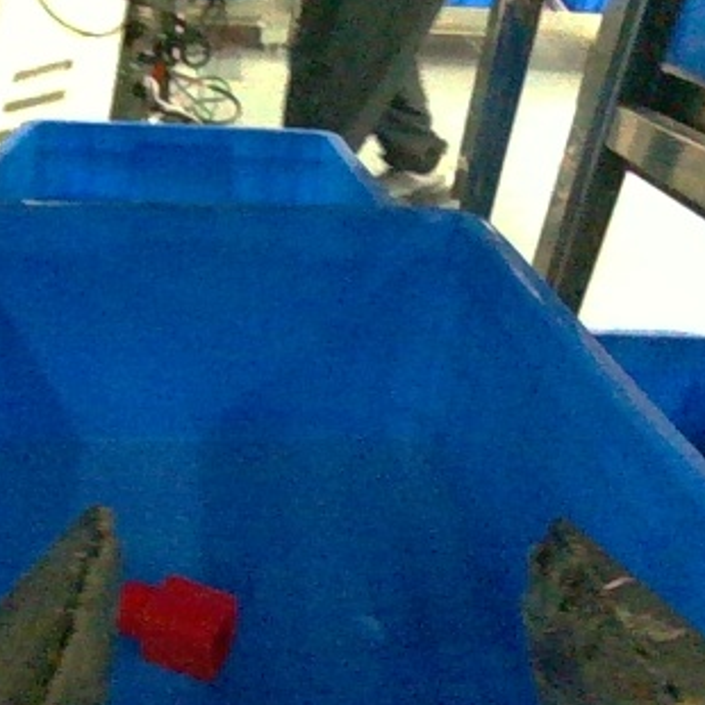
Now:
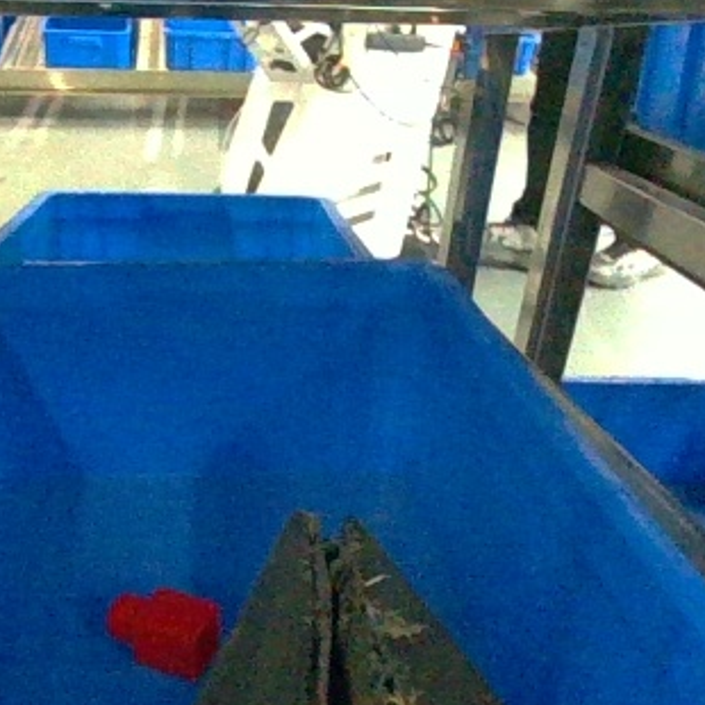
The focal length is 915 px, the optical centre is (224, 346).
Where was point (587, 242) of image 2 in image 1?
[610, 189]
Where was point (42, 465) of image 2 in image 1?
[32, 425]
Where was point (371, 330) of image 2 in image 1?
[400, 286]
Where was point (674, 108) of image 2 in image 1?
out of view
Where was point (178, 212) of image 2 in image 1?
[174, 146]
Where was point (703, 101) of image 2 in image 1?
out of view
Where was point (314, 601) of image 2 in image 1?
on the gripper
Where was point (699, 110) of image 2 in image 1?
out of view
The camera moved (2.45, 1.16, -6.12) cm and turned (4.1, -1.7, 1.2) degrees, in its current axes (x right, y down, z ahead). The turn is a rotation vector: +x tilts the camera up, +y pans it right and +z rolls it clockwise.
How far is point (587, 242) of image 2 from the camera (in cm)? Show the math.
Same point in image 1: (610, 189)
Lens distortion: small
Corrected for the turn = (610, 189) rotated by (-4.1, 1.7, -1.2) degrees = (636, 246)
Parallax in x = 636 - 587 = 49 px
Pixels from centre = 636 - 224 = 412 px
Depth = (focal length * move right - pixels from centre * move ahead) / parallax = (915 * 2.45 - 412 * (-6.12)) / 49 = (2241.75 - (-2521.44)) / 49 = 4763.19 / 49 = 97.2 cm
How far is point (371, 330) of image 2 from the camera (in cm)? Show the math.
Same point in image 1: (400, 286)
Lens distortion: small
Corrected for the turn = (400, 286) rotated by (-4.1, 1.7, -1.2) degrees = (427, 347)
Parallax in x = 427 - 371 = 56 px
Pixels from centre = 427 - 224 = 203 px
Depth = (focal length * move right - pixels from centre * move ahead) / parallax = (915 * 2.45 - 203 * (-6.12)) / 56 = (2241.75 - (-1242.36)) / 56 = 3484.11 / 56 = 62.2 cm
